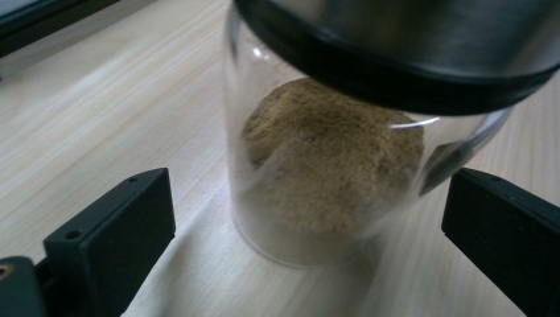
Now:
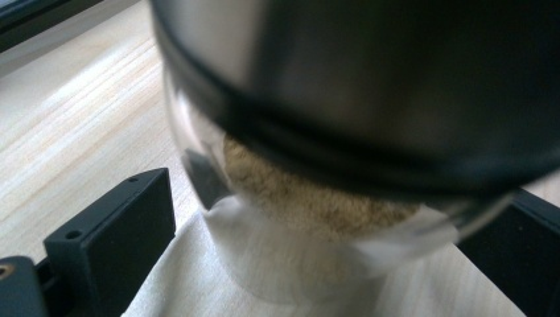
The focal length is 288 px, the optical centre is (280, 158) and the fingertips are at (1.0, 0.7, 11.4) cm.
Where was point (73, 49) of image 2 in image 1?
[97, 42]
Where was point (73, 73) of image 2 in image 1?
[98, 63]
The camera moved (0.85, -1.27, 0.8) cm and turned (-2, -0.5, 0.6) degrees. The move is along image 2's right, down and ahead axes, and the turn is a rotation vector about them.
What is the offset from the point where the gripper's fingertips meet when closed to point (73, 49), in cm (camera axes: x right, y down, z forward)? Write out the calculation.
Match in image 1: (97, 42)
Lens distortion: small
With the camera's turn undone = (97, 42) rotated by (2, 0.5, -0.6) degrees = (97, 33)
Parallax in x = 97 − 73 = 24 px
Pixels from centre = 97 − 280 = -183 px
Depth = (focal length × move right − pixels from centre × move ahead) / parallax = (288 × 0.85 − (-183) × 0.8) / 24 = (244.8 − (-146.4)) / 24 = 391.2 / 24 = 16.3 cm
Right of the camera ≈ -11.9 cm
Down from the camera ≈ -6.3 cm
From the fingertips = (right, down, depth) − fingertips = (-11.9, -6.3, 16.3) − (1.0, 0.7, 11.4) = (-12.9, -7.0, 4.9) cm
Between the fingers? no
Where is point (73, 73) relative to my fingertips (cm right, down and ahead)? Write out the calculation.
Match in image 1: (98, 63)
Lens distortion: small
With the camera's turn undone = (98, 63) rotated by (2, 0.5, -0.6) degrees = (98, 54)
Parallax in x = 98 − 73 = 25 px
Pixels from centre = 98 − 280 = -182 px
Depth = (focal length × move right − pixels from centre × move ahead) / parallax = (288 × 0.85 − (-182) × 0.8) / 25 = (244.8 − (-145.6)) / 25 = 390.4 / 25 = 15.6 cm
Right of the camera ≈ -11.4 cm
Down from the camera ≈ -4.7 cm
From the fingertips = (right, down, depth) − fingertips = (-11.4, -4.7, 15.6) − (1.0, 0.7, 11.4) = (-12.4, -5.4, 4.2) cm
Between the fingers? no
